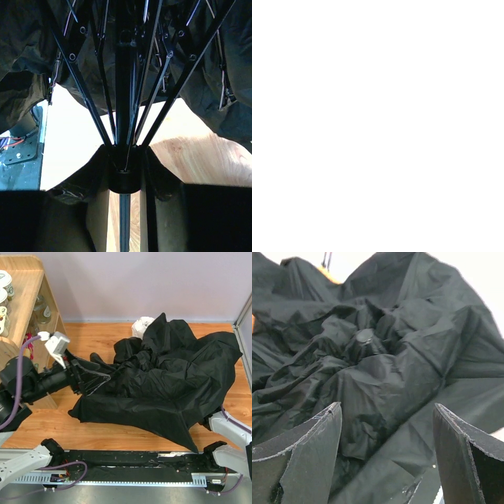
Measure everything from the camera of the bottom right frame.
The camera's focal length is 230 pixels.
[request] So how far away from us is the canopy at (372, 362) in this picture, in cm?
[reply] 26.4 centimetres
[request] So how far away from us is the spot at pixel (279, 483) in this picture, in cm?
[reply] 6.3 centimetres
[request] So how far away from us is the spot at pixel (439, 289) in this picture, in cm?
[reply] 37.1 centimetres
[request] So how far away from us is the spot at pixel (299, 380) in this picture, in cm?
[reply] 27.2 centimetres
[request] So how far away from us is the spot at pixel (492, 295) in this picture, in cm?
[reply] 68.4 centimetres
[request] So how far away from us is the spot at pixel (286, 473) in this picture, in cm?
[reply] 6.7 centimetres
